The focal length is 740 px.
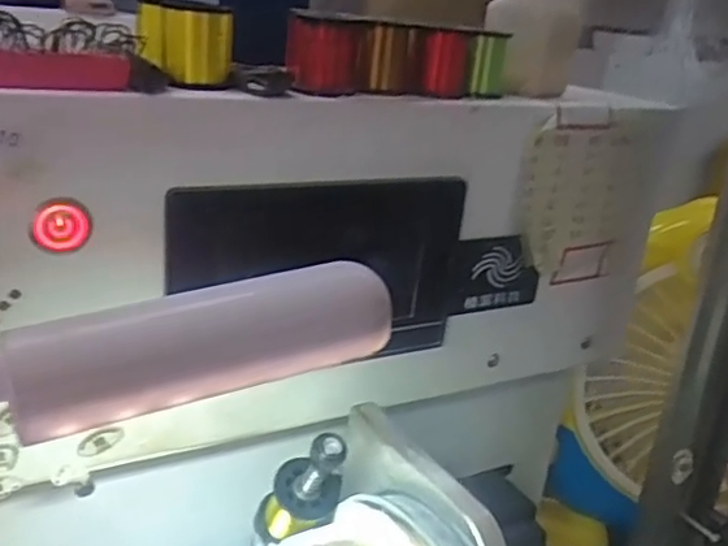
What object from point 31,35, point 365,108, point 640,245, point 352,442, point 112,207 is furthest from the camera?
point 640,245

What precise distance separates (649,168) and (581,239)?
0.051 metres

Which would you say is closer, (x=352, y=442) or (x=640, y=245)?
(x=352, y=442)

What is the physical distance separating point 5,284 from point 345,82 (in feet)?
0.497

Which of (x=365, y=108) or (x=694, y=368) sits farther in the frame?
(x=694, y=368)

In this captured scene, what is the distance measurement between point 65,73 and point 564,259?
0.258 m

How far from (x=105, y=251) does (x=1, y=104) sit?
0.202 ft

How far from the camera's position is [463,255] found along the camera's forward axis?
35.7 centimetres

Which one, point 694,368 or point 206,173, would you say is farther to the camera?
point 694,368

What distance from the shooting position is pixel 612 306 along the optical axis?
16.87 inches

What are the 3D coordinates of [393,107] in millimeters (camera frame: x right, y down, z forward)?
(12, -70, 313)

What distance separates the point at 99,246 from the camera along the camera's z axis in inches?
10.65

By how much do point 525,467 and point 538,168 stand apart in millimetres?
234

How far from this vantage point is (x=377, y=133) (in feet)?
1.033

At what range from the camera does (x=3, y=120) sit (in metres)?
0.240

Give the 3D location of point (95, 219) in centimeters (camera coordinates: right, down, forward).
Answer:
(-9.7, -1.9, 26.6)

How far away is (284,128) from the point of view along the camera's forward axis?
0.957 feet

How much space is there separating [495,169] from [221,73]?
135mm

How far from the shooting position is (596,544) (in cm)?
56.0

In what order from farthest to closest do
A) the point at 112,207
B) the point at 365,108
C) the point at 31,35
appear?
1. the point at 365,108
2. the point at 112,207
3. the point at 31,35

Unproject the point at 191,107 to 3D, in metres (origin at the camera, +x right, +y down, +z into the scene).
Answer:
(-0.063, -0.061, 0.270)

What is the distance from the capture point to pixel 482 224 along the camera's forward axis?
1.163 feet

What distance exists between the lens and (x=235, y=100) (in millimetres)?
277
